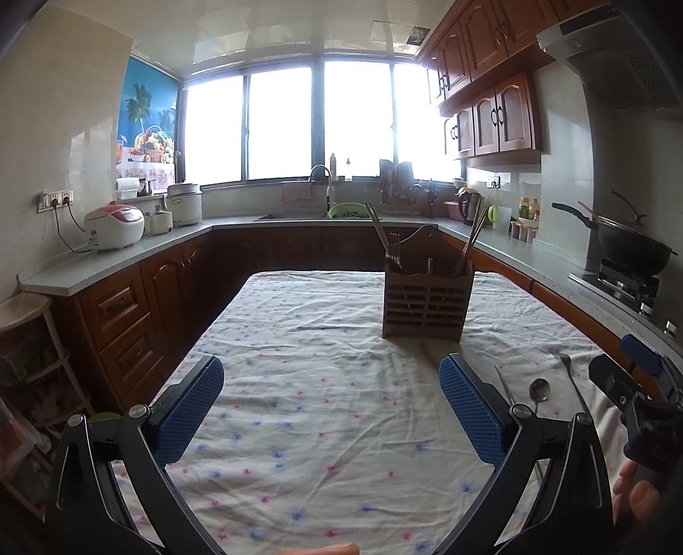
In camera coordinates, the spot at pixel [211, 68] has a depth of 67 inches.
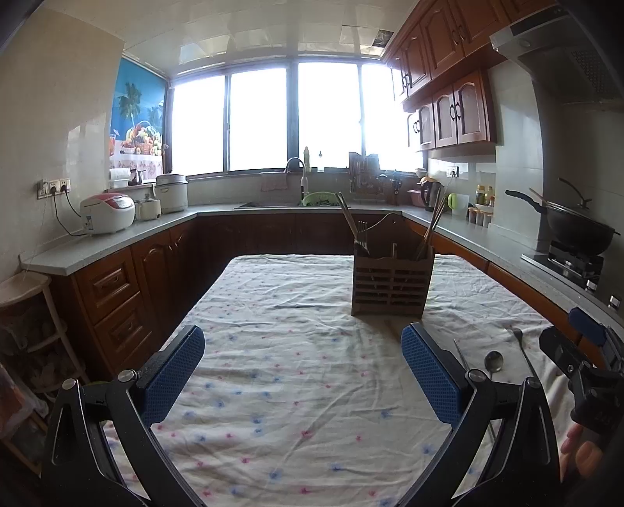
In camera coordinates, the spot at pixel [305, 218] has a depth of 61 inches.
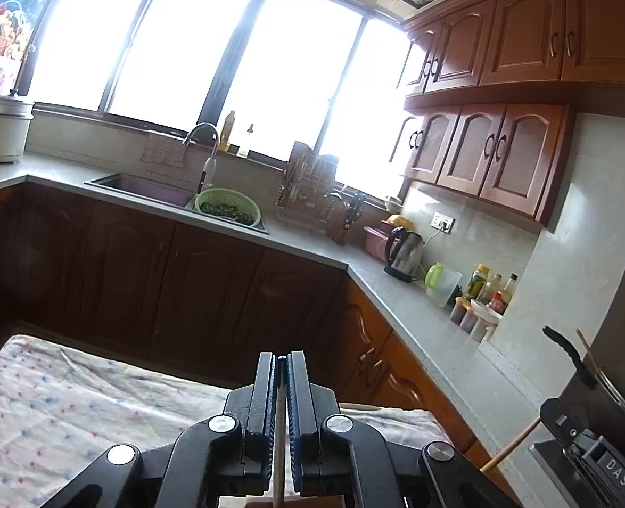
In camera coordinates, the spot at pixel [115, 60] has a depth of 57 inches.
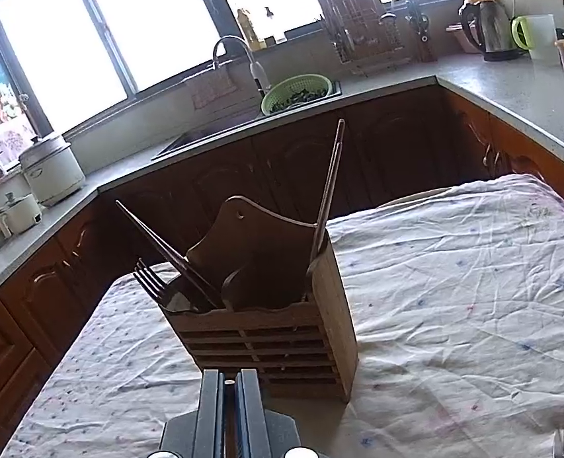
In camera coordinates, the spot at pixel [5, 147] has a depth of 75 inches.
